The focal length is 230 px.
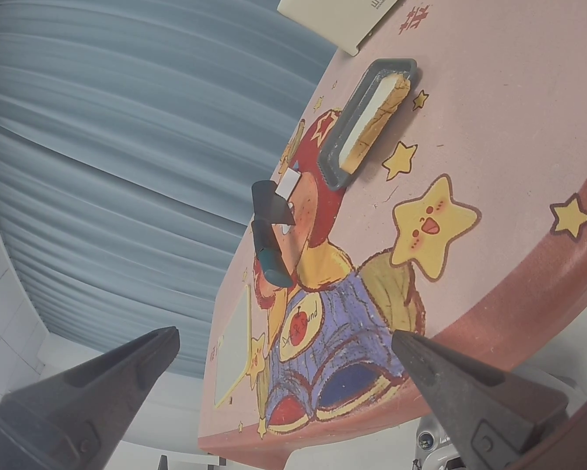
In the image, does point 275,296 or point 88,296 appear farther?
point 88,296

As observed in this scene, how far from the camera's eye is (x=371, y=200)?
191mm

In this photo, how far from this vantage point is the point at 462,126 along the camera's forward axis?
119mm

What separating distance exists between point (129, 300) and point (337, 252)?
2.180 m

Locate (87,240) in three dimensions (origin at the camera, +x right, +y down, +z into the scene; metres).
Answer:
(-1.456, 0.060, 1.256)

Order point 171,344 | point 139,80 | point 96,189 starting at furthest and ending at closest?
point 96,189 > point 139,80 > point 171,344

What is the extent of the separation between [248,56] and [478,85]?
999 millimetres

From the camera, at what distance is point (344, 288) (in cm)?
19.0

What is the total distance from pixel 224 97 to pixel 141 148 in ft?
1.633

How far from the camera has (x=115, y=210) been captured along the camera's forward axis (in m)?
1.141

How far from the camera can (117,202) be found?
1111mm

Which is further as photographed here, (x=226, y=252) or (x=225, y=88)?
(x=226, y=252)

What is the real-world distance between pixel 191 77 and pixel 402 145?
1.031 m

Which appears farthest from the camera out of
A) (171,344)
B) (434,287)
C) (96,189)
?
(96,189)

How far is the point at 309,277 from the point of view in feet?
0.832

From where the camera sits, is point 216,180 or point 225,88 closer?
point 225,88

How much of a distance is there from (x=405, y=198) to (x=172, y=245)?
148.2cm

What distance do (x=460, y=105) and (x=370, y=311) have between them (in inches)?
6.24

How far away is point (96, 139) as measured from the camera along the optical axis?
0.874 metres

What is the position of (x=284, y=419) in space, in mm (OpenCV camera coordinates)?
(-9, 191, 198)

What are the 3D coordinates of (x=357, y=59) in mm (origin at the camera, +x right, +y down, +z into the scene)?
(110, -293, 312)

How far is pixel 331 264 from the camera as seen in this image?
21.9cm

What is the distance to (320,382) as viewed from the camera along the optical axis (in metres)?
0.174
